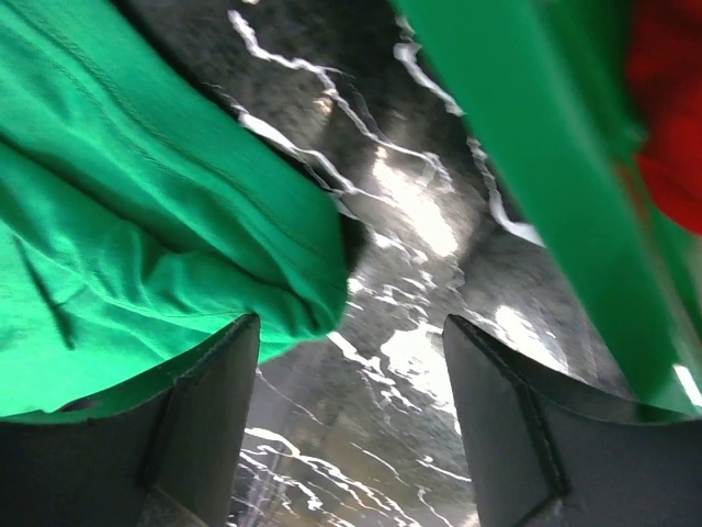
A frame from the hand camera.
<question>What is the depth value of point (123, 339)? Answer in inches.</question>
<answer>Depth: 8.5 in.</answer>
<question>Tell me the distance between the camera and point (78, 156). Answer in inches.</question>
<answer>Looks like 5.8 in.</answer>
<question>nearer the camera? point (236, 76) or point (27, 116)</question>
<answer>Point (236, 76) is closer.</answer>
<question>Distance between point (78, 156) and point (236, 76) please
Answer in inches.</question>
<answer>About 2.8 in apart.</answer>
<question>For this image, is the camera closer to point (179, 276) or not, when compared with point (106, 92)? Write 1 for yes and 0 for no.</question>
<answer>0</answer>
